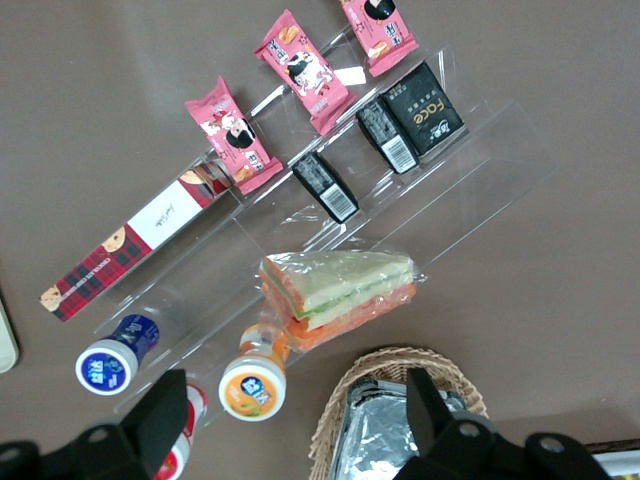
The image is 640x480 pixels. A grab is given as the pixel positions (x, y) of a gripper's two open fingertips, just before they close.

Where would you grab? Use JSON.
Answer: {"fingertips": [[292, 156], [364, 205]]}

